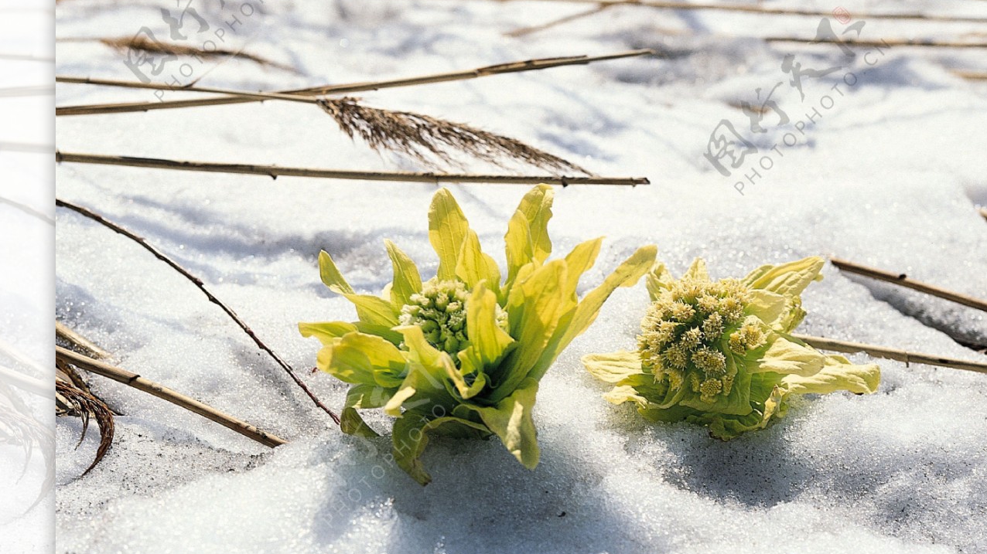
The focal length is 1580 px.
The green sprout @ (463, 333) is it farther from camera than the spot at pixel (227, 280)?
Options: Yes | No
=> No
is the camera less than 1000 mm away from the dried reed stalk @ (342, 176)
Options: No | Yes
=> Yes
Work out how far the spot at pixel (247, 8) is from the camera's viewpoint.
Options: 376 mm | 1642 mm | 786 mm | 3431 mm
=> 786 mm
Find the depth of the spot at pixel (378, 9).
Options: 853 mm | 462 mm
=> 853 mm
How far is it from the spot at pixel (698, 86) over to the green sprout @ (463, 333)?
Options: 132 mm | 199 mm | 299 mm
=> 299 mm
